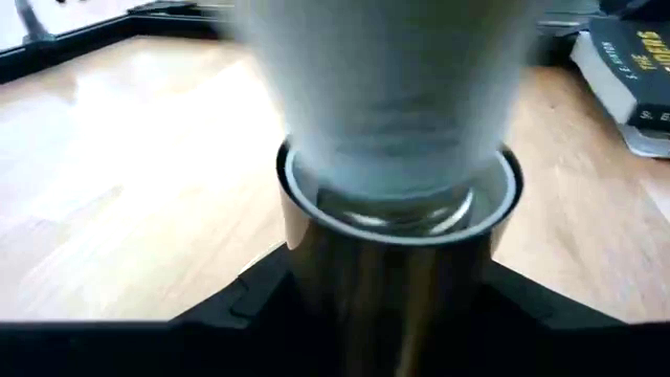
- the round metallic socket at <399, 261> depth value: 2.2 inches
